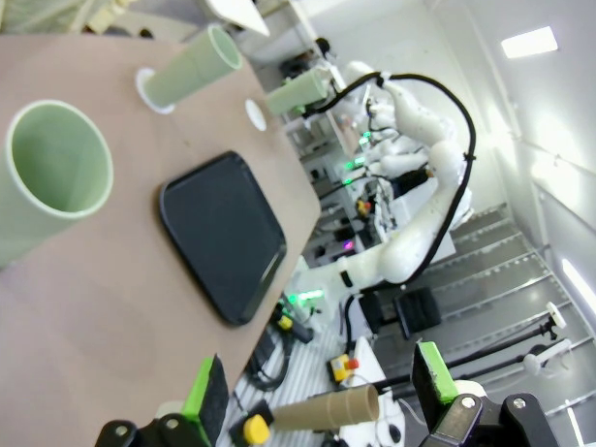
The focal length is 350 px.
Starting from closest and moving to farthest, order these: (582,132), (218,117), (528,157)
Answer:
(218,117) < (582,132) < (528,157)

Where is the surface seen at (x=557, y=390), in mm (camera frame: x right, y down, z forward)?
(2197, 1387, 2172)

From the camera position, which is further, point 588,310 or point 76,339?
point 588,310

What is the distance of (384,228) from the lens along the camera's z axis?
269.9 cm

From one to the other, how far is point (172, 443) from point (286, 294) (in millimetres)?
998

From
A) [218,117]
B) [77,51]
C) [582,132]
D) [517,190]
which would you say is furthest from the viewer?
[517,190]

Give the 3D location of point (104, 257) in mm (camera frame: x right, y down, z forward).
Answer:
(-227, 39, 373)

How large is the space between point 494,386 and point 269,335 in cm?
273.9

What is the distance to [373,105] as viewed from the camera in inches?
94.45

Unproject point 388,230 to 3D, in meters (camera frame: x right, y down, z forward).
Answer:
(0.709, 0.052, 2.739)

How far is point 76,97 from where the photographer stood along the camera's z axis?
0.397 meters

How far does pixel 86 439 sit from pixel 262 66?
4551 mm

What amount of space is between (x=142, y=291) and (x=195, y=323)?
0.099 m

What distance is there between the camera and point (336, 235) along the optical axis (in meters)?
2.819

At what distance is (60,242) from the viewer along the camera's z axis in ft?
1.060

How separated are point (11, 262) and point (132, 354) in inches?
6.95

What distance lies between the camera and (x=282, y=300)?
104.6 cm

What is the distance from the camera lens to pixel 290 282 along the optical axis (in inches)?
44.43

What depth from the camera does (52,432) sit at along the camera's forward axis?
0.228 metres

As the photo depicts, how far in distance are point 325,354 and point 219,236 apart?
74.4 cm

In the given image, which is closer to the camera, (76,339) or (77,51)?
(76,339)

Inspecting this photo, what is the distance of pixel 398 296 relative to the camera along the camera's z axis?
3.952 m
